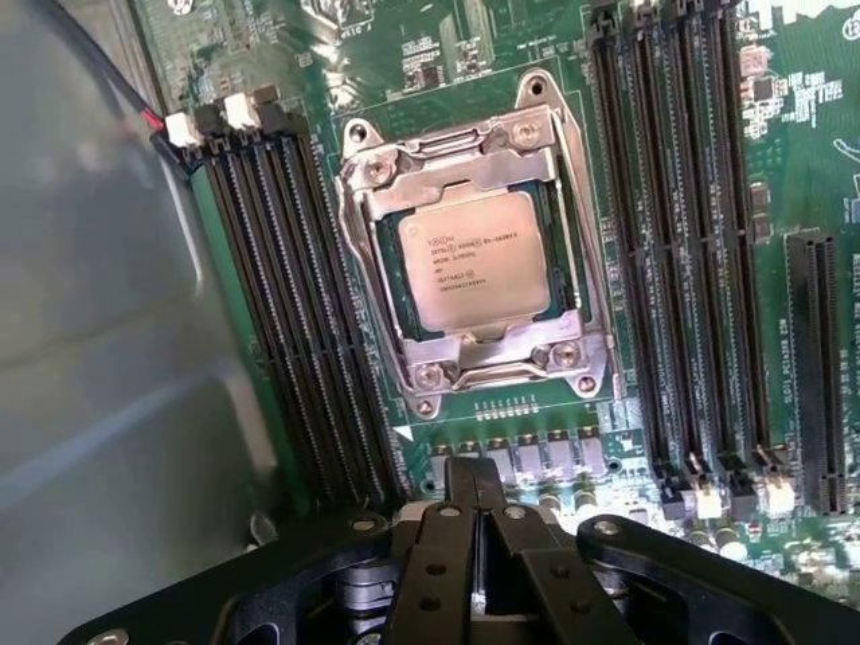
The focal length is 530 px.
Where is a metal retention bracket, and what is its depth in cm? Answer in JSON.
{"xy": [570, 242], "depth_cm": 16.3}
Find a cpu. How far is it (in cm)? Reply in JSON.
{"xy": [476, 260], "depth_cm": 16.5}
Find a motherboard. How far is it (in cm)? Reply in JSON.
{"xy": [430, 53], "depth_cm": 15.9}
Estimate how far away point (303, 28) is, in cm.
16.3
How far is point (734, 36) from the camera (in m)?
0.14
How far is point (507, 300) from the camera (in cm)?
16.7
